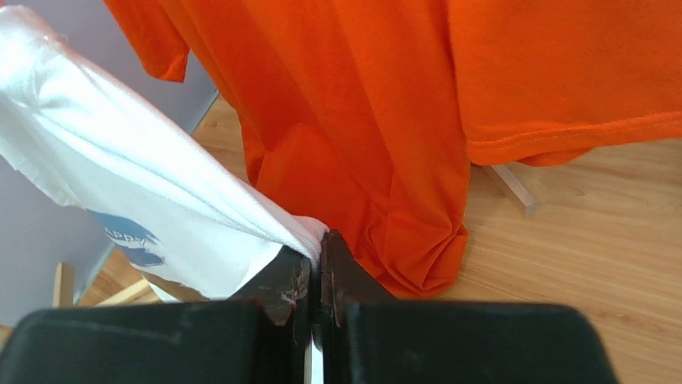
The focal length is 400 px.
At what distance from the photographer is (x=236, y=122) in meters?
0.656

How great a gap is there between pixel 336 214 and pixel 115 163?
0.328 m

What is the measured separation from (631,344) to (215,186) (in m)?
0.372

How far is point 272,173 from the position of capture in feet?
1.567

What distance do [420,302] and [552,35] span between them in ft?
0.653

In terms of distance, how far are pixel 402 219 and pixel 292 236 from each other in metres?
0.313

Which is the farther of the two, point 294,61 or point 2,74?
point 294,61

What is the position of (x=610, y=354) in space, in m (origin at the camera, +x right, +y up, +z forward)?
(0.222, -0.134, 0.337)

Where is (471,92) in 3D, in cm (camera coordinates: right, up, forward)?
(7.9, 6.0, 24.6)

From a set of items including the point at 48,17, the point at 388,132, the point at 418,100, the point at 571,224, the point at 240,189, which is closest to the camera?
the point at 240,189

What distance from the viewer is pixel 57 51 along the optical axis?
0.134m

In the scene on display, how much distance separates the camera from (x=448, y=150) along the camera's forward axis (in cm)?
33.5

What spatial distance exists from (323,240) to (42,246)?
62.5 centimetres

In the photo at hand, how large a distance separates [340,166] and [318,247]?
334 millimetres

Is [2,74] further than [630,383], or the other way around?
[630,383]

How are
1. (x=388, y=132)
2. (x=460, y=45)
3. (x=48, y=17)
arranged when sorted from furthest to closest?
(x=48, y=17), (x=388, y=132), (x=460, y=45)

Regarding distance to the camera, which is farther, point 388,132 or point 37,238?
point 37,238

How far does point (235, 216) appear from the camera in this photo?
12.3 cm

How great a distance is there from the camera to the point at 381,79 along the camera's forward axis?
26.8 cm

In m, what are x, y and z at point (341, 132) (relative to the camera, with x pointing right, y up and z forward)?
(0.000, 0.055, 0.372)

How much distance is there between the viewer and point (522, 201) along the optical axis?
0.407 metres

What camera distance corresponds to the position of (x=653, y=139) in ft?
0.738

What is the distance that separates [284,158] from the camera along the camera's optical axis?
1.525ft
